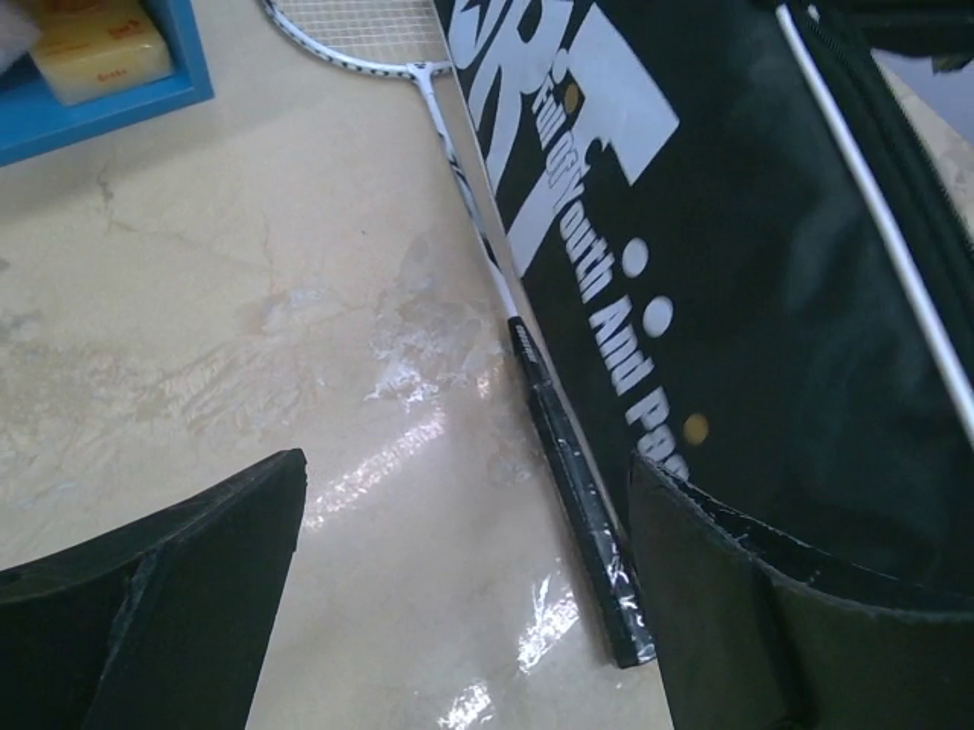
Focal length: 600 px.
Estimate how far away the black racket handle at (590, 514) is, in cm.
33.4
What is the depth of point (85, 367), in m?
0.316
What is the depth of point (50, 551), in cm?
28.2
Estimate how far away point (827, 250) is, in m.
0.173
